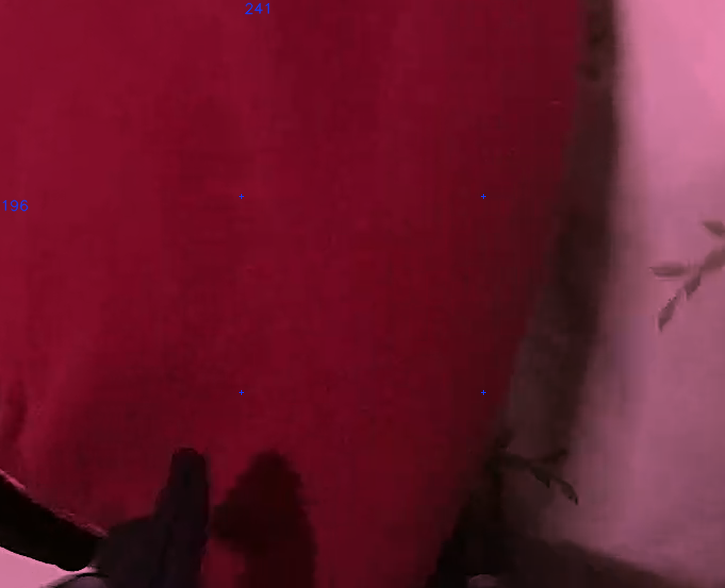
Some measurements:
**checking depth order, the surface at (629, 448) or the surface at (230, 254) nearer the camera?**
surface at (629, 448)

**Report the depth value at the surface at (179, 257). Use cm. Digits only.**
14.0

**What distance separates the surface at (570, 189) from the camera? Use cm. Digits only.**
11.3

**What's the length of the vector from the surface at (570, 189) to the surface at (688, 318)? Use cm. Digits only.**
3.1

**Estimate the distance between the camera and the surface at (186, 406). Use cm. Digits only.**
13.4

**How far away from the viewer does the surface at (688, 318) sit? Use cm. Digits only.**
9.9

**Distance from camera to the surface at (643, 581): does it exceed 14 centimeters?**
no

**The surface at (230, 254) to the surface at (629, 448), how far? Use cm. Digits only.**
8.7

